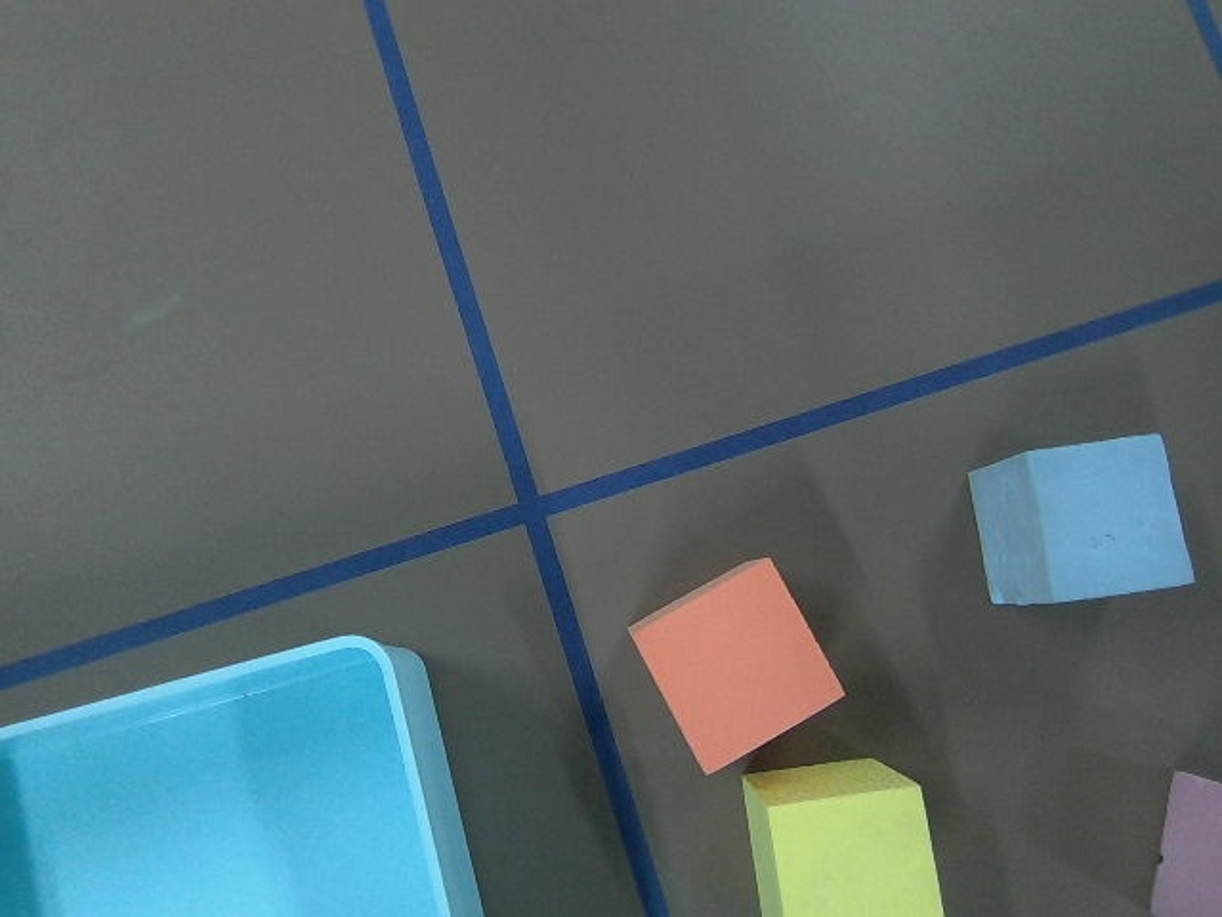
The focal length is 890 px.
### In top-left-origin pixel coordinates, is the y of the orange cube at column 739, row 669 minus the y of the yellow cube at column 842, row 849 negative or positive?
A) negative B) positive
A)

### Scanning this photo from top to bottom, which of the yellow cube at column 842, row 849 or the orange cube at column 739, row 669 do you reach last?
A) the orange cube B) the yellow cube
B)

